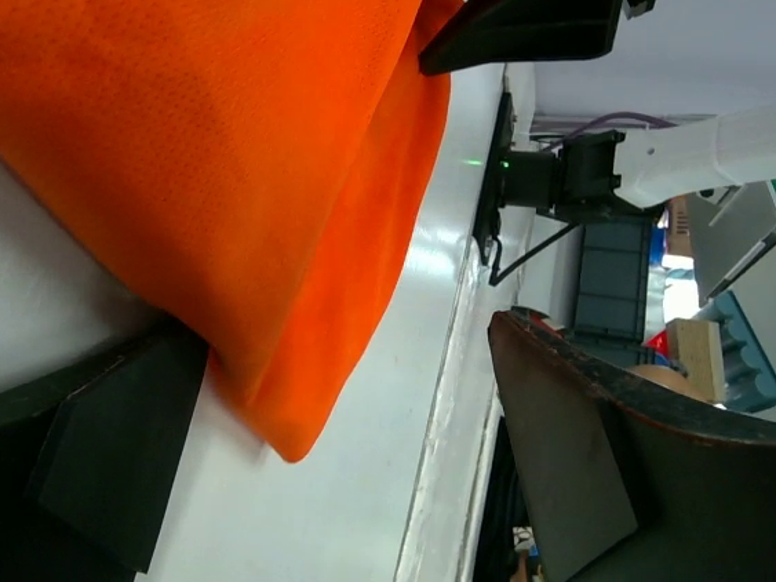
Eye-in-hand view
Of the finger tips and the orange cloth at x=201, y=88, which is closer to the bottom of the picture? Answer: the finger tips
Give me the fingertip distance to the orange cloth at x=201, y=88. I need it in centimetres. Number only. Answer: 7.7
